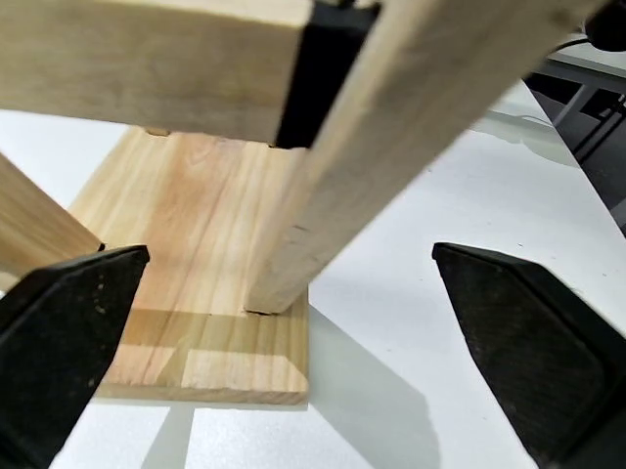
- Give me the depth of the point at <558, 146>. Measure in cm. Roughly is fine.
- The depth is 36 cm.
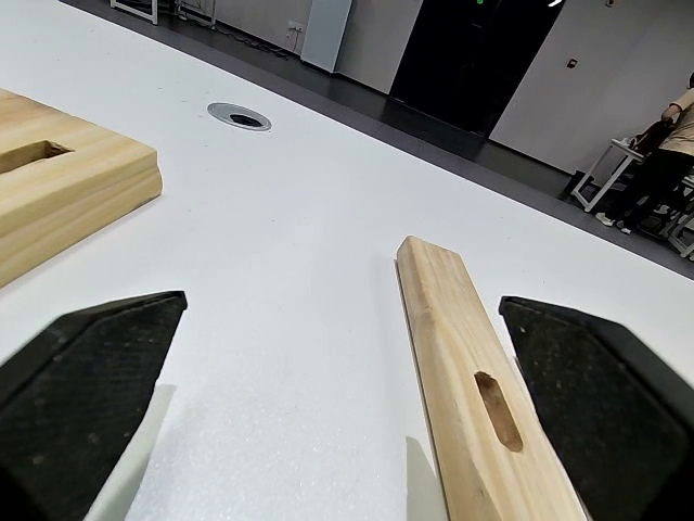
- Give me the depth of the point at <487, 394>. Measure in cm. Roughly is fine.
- The depth is 13 cm.
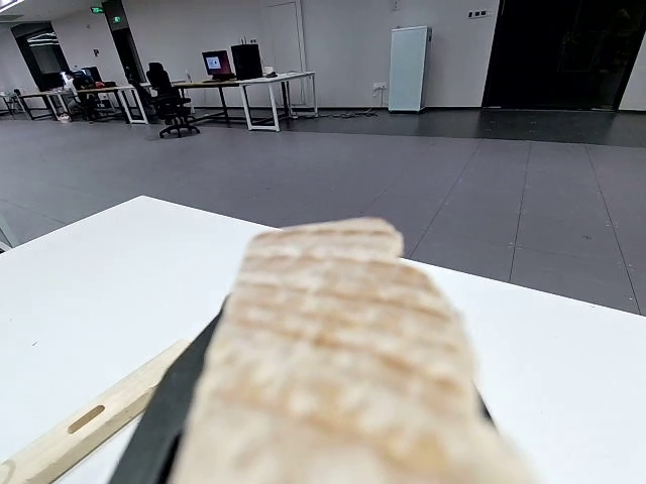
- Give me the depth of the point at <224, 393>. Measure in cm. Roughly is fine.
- The depth is 9 cm.
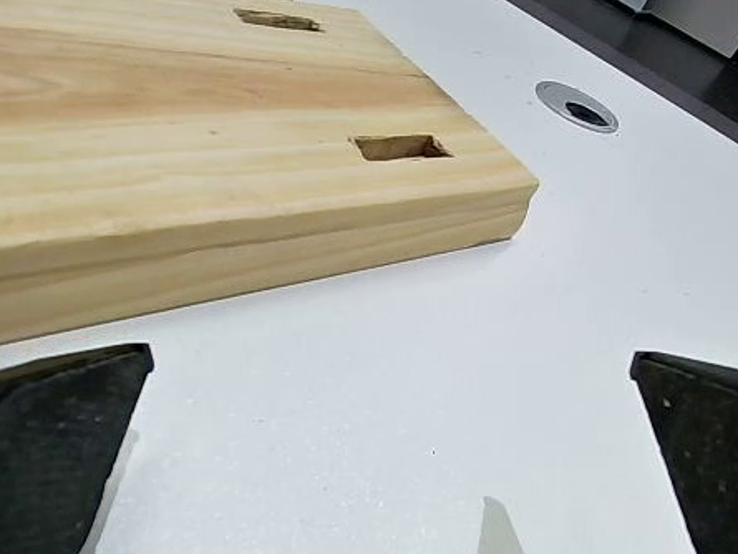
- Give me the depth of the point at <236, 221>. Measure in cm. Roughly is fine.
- The depth is 12 cm.
